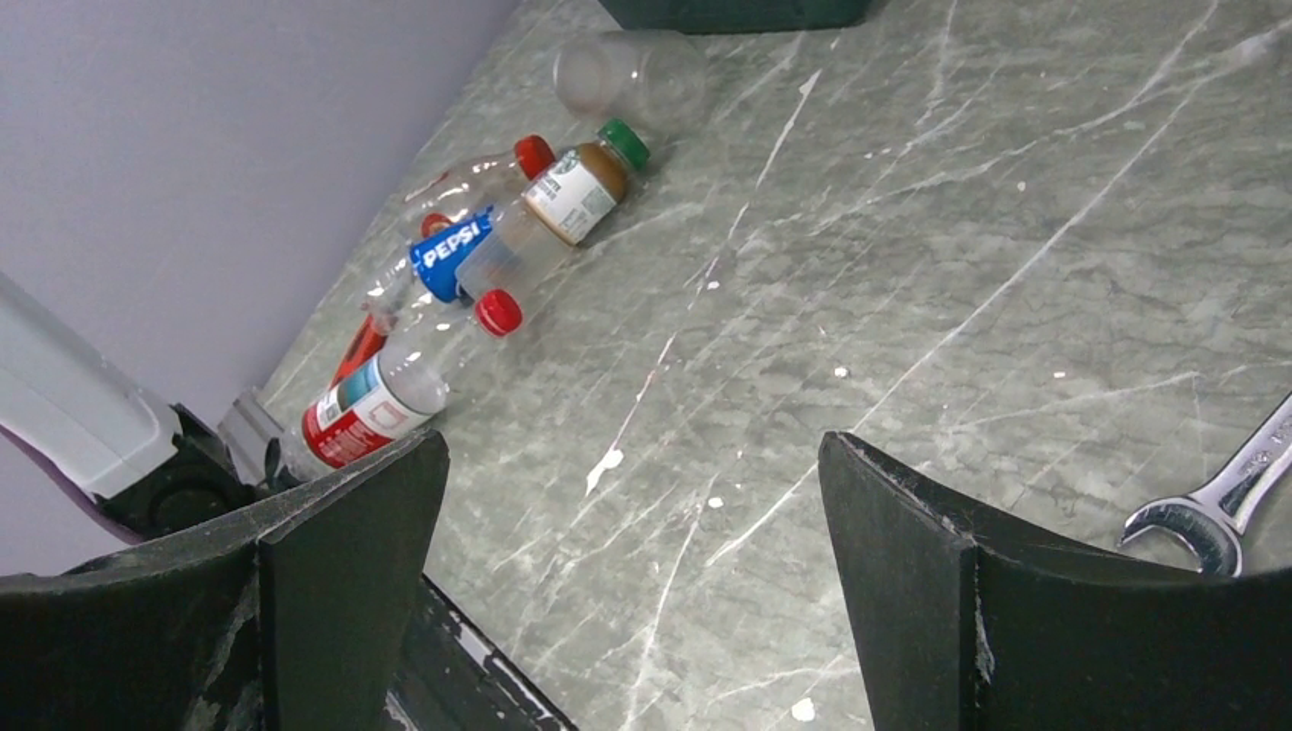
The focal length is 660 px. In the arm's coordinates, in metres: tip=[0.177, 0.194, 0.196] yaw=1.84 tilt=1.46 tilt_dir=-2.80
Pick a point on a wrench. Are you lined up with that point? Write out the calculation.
Wrench: pixel (1204, 517)
Spot straight below the gripper: (887, 604)
Offset right in the picture ≈ 0.117 m
Offset up in the picture ≈ 0.015 m
Picture right, in the arm's axes = (cos(yaw), sin(yaw)) = (cos(1.84), sin(1.84)) = (-0.266, 0.964)
Picture up, in the arm's axes = (-sin(yaw), cos(yaw)) = (-0.964, -0.266)
Move = offset right · picture right + offset up · picture up = 0.117 · (-0.266, 0.964) + 0.015 · (-0.964, -0.266) = (-0.046, 0.109) m
New position = tip + move = (0.177, 0.194) + (-0.046, 0.109) = (0.131, 0.303) m
Distance to move = √((-0.046)² + 0.109²) = 0.118 m
Lined up (within 0.02 m)? 0.118 ≥ 0.02, so no
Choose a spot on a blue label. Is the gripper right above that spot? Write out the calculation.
Blue label: pixel (442, 252)
Spot straight below the gripper: (887, 604)
Offset right in the picture ≈ -0.286 m
Offset up in the picture ≈ 0.298 m
Picture right, in the arm's axes = (cos(yaw), sin(yaw)) = (cos(1.84), sin(1.84)) = (-0.266, 0.964)
Picture up, in the arm's axes = (-sin(yaw), cos(yaw)) = (-0.964, -0.266)
Move = offset right · picture right + offset up · picture up = -0.286 · (-0.266, 0.964) + 0.298 · (-0.964, -0.266) = (-0.211, -0.355) m
New position = tip + move = (0.177, 0.194) + (-0.211, -0.355) = (-0.034, -0.161) m
Distance to move = √((-0.211)² + (-0.355)²) = 0.413 m
Lined up (within 0.02 m)? 0.413 ≥ 0.02, so no
